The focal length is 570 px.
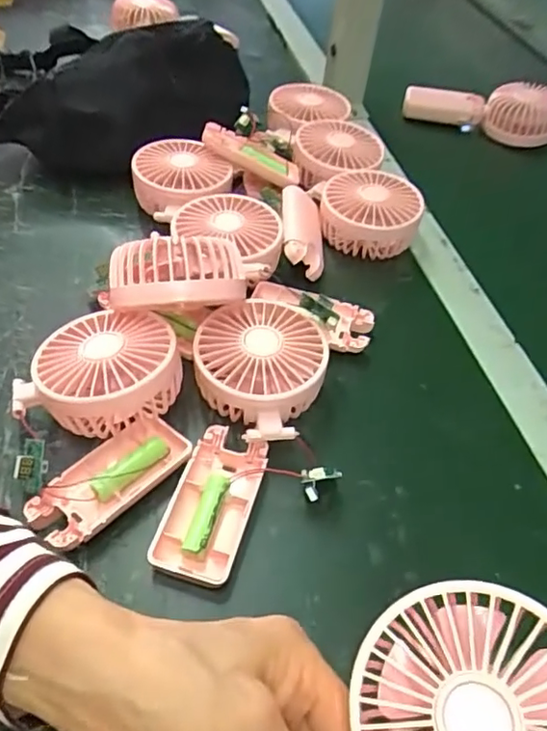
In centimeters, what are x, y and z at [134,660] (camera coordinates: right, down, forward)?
(-5.0, 10.5, 20.4)

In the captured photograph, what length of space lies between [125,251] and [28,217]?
18.9 centimetres

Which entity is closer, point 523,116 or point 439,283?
point 439,283

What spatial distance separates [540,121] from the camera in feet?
2.201

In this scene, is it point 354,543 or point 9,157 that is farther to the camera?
point 9,157

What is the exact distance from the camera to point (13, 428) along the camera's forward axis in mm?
370

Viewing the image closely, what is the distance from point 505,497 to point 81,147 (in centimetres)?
47.7

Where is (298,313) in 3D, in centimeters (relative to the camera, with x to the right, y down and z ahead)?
(1.7, -3.6, 39.4)

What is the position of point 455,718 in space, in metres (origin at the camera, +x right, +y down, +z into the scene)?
(0.062, 0.121, 0.196)

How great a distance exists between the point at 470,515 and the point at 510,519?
0.024 metres

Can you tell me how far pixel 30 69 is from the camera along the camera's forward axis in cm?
64.6

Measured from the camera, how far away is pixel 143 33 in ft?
1.827

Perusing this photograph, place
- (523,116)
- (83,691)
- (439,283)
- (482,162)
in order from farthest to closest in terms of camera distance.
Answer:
(482,162) > (523,116) > (439,283) > (83,691)

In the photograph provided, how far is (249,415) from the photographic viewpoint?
0.360m

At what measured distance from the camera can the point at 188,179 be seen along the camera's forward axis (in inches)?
19.86

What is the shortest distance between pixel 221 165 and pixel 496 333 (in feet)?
0.912

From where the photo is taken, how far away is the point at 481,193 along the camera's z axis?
2.651 feet

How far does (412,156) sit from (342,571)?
1.984 ft

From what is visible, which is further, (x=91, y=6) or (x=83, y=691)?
(x=91, y=6)

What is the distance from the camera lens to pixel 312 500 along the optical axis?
34.2 centimetres

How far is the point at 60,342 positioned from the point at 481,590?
0.914 ft

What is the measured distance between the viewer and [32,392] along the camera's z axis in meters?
0.353

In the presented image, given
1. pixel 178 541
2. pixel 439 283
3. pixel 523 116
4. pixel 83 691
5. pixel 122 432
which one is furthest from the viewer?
pixel 523 116
